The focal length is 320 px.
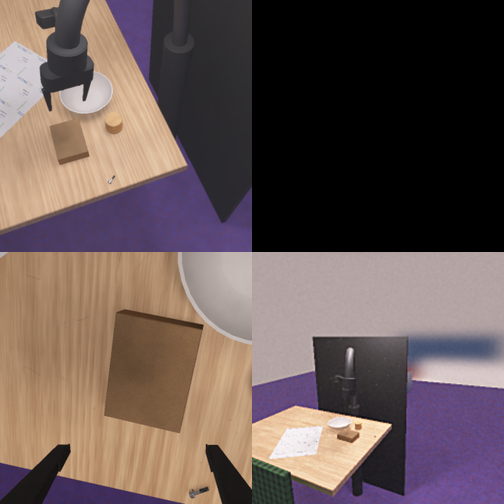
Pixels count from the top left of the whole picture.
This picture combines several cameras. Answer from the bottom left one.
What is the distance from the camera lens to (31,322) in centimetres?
33.4

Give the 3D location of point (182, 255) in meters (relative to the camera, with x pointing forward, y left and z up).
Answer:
(0.241, -0.043, 0.091)

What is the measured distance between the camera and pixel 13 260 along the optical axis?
0.319 m

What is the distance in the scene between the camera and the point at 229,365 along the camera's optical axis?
0.293m

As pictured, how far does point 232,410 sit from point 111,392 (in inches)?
4.69

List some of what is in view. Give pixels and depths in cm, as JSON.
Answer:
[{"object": "bolt", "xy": [198, 491], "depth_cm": 33.5}, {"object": "box", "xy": [151, 369], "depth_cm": 28.3}]

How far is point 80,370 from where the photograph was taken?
1.100 feet

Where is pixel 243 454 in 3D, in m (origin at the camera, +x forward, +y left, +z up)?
(0.315, -0.120, -0.078)

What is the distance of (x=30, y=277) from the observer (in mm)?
320

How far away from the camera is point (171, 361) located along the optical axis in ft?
0.907

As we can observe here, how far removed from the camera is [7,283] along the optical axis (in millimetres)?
328

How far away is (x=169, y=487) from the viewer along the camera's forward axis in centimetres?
35.0

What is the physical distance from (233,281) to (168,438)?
166 millimetres
